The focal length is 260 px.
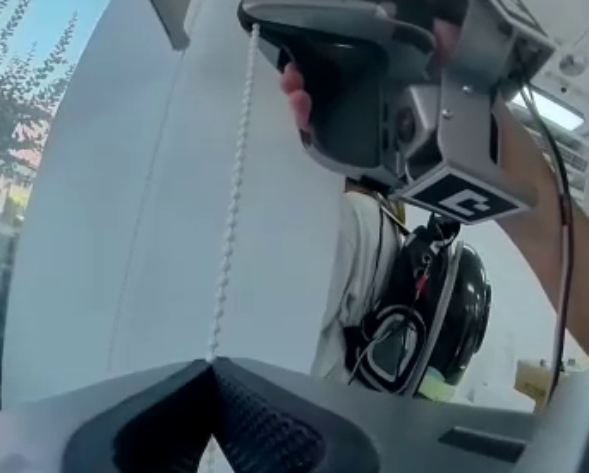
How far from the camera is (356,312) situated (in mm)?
589

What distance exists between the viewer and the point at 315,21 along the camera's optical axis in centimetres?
12.5

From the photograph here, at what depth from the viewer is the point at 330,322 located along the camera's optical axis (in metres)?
0.583

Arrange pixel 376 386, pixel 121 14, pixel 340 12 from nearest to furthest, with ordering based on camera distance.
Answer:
pixel 340 12 → pixel 121 14 → pixel 376 386

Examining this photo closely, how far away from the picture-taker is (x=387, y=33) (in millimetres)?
125

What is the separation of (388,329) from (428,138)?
1.699ft

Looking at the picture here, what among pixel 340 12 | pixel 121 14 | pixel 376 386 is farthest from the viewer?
pixel 376 386

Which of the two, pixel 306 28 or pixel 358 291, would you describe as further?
pixel 358 291

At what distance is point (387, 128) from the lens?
15.3 cm

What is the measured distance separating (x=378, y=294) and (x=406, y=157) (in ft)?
1.629

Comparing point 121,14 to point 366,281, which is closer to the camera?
point 121,14

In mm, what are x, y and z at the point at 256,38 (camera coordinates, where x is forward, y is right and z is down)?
(130, -14, -115)

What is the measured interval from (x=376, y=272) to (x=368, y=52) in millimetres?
511

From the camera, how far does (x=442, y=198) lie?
162 mm

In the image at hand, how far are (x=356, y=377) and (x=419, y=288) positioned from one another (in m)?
0.244

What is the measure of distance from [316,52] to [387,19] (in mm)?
43

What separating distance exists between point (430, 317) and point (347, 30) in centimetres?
54.5

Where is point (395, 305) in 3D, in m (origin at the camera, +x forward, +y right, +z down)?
(0.572, 0.222, 0.145)

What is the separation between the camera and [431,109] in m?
0.123

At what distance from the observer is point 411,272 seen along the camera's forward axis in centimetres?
58.1

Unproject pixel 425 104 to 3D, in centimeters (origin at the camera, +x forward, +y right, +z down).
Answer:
(12.5, 6.8, -6.4)

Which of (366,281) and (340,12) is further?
(366,281)

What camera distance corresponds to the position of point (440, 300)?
1.747 ft
